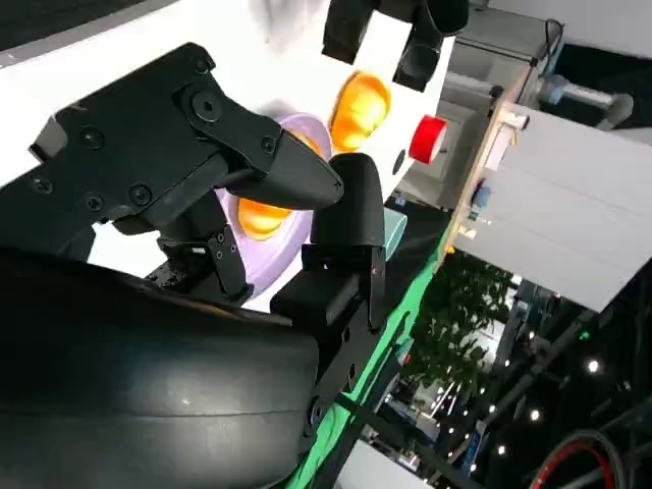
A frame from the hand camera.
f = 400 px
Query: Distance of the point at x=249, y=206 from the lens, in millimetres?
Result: Roughly 352 mm
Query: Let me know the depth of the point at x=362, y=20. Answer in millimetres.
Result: Roughly 285 mm
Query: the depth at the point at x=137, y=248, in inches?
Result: Roughly 11.2 in
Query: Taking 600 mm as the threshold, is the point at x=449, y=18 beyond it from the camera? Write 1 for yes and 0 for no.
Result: 0
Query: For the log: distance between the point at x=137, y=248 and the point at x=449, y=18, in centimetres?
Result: Roughly 28.8 cm
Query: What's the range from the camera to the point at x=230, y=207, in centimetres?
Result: Roughly 34.9 cm
